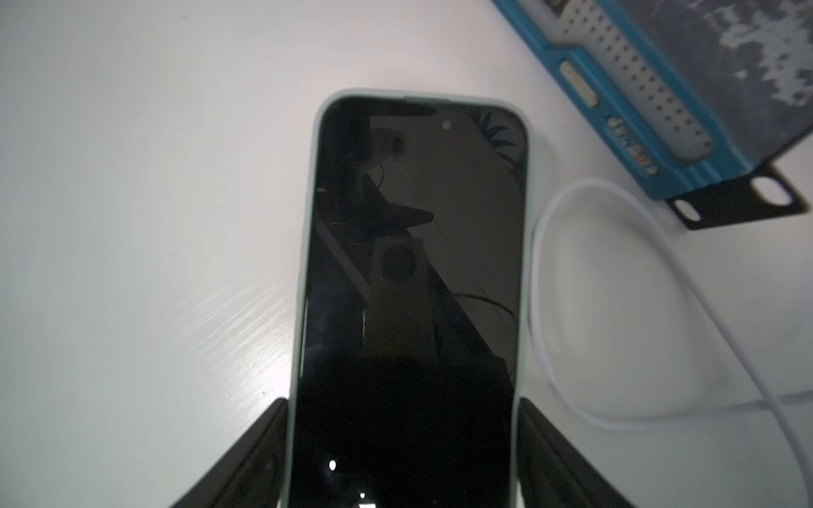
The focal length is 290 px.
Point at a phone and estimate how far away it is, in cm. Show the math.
Location: (402, 406)
Opposite edges: (299, 299), (520, 307)
Size in pixels = sqrt((520 - 299)^2 + (307 - 299)^2) = 221 px
True size ≈ 7.0 cm
Distance = focal length * true size / size in pixels = 290 * 7.0 / 221 = 9.2 cm
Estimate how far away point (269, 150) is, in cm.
14.6
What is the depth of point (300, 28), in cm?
15.4
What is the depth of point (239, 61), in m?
0.153
